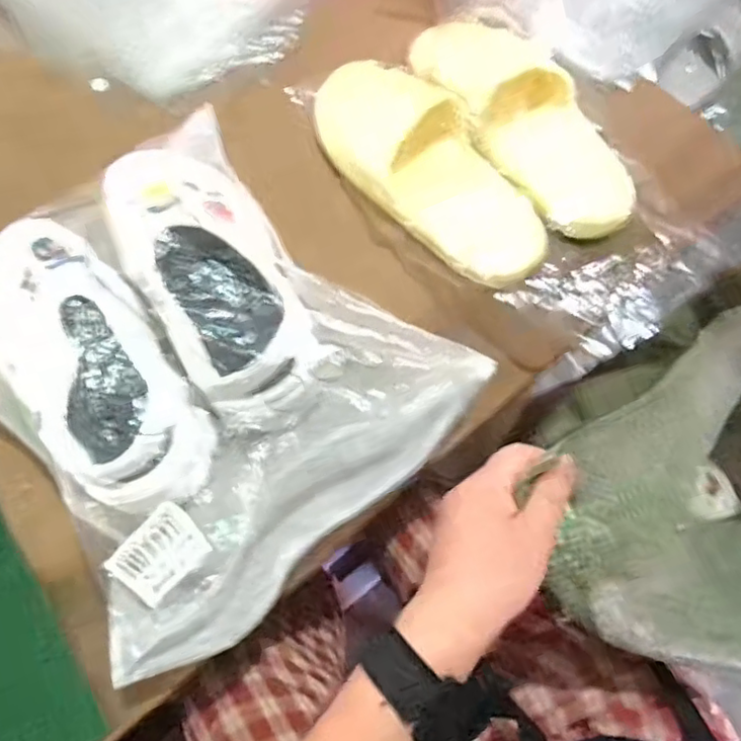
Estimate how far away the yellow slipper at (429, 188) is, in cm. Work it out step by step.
Edge pixels: (328, 76), (540, 264)
Real size across the view ≈ 24.7 cm
Size in pixels = √((540 − 328)² + (264 − 76)²) = 283 px
Focal length ≈ 640 px
Depth = focal length × real size / size in pixels = 640 × 24.7 / 283 = 55.9 cm
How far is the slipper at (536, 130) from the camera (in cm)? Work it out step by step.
Edge pixels: (444, 23), (618, 230)
Real size across the view ≈ 24.2 cm
Size in pixels = √((618 − 444)² + (230 − 23)²) = 270 px
Depth = focal length × real size / size in pixels = 640 × 24.2 / 270 = 57.4 cm
